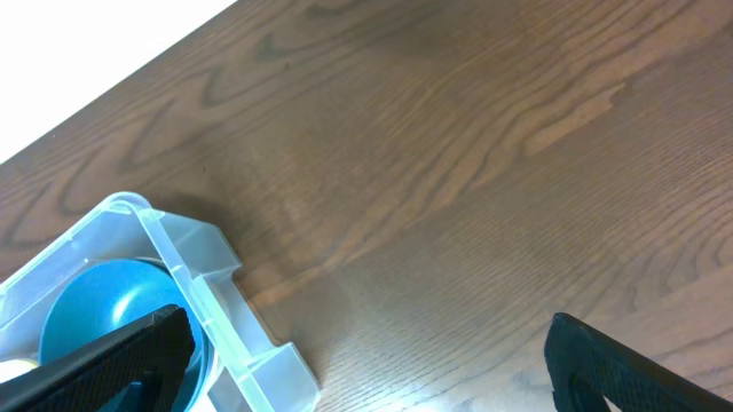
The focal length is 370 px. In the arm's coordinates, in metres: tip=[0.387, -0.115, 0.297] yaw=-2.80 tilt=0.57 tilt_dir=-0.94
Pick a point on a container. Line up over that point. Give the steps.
Container: pixel (266, 381)
Going straight down, the gripper lands at: (415, 271)
Offset right in the picture ≈ -0.124 m
Offset up in the picture ≈ -0.092 m
Picture right, in the arm's axes = (cos(yaw), sin(yaw)) = (cos(-2.80), sin(-2.80)) = (-0.942, -0.335)
Picture up, in the arm's axes = (-sin(yaw), cos(yaw)) = (0.335, -0.942)
Move = offset right · picture right + offset up · picture up = -0.124 · (-0.942, -0.335) + (-0.092) · (0.335, -0.942) = (0.086, 0.128) m
Goal = tip + move = (0.387, -0.115) + (0.086, 0.128) = (0.473, 0.013) m
Distance to move = √(0.086² + 0.128²) = 0.154 m
Lined up before the move (within 0.02 m)? 0.154 ≥ 0.02, so no
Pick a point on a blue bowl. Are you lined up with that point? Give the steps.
Blue bowl: pixel (123, 287)
Going straight down, the gripper lands at: (415, 271)
Offset right in the picture ≈ -0.305 m
Offset up in the picture ≈ -0.021 m
Picture right, in the arm's axes = (cos(yaw), sin(yaw)) = (cos(-2.80), sin(-2.80)) = (-0.942, -0.335)
Picture up, in the arm's axes = (-sin(yaw), cos(yaw)) = (0.335, -0.942)
Move = offset right · picture right + offset up · picture up = -0.305 · (-0.942, -0.335) + (-0.021) · (0.335, -0.942) = (0.280, 0.122) m
Goal = tip + move = (0.387, -0.115) + (0.280, 0.122) = (0.667, 0.007) m
Distance to move = √(0.280² + 0.122²) = 0.305 m
Lined up (within 0.02 m)? 0.305 ≥ 0.02, so no
